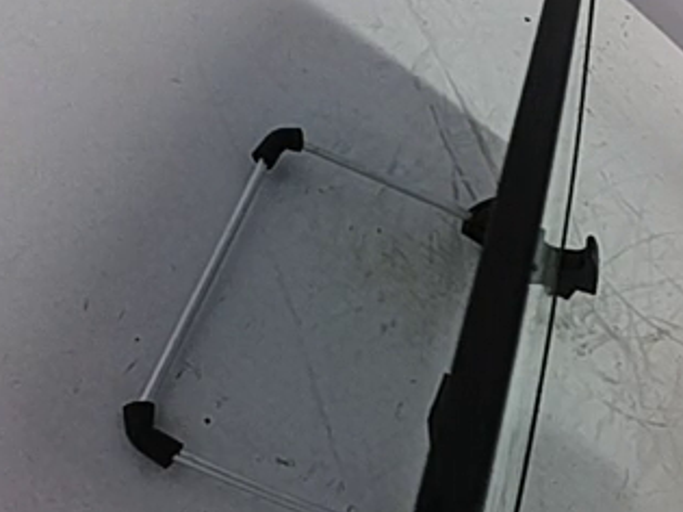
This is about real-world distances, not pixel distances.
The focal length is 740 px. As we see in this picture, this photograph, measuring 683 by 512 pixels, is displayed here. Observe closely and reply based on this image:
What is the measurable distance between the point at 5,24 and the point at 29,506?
0.220 metres

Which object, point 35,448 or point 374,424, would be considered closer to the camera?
point 35,448

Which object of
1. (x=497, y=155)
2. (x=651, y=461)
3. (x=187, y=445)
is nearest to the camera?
(x=187, y=445)

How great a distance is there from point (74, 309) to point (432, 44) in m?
0.260

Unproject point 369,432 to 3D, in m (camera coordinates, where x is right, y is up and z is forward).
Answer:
(0.010, -0.069, 0.284)

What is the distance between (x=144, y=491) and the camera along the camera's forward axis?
242 millimetres

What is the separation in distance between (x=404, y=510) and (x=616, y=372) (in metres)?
0.141

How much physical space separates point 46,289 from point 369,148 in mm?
169

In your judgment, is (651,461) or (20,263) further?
(651,461)

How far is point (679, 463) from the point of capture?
33.1 cm

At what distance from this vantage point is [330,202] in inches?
13.15

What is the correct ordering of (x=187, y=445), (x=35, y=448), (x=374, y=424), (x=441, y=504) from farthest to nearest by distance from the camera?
(x=374, y=424) > (x=187, y=445) > (x=35, y=448) > (x=441, y=504)

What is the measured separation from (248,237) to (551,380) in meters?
0.152

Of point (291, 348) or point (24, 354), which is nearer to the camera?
point (24, 354)

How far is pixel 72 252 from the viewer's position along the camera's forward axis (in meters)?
0.277

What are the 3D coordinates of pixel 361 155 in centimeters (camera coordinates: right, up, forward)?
(0.9, 4.9, 35.5)

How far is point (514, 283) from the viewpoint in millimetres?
79

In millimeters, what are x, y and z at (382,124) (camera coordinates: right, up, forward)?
(20, 67, 371)

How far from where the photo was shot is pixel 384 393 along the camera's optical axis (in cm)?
29.5

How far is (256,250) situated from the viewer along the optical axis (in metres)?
0.308

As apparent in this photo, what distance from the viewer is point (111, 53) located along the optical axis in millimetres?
333

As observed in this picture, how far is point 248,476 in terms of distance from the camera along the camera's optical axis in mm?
258

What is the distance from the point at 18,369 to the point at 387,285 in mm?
158
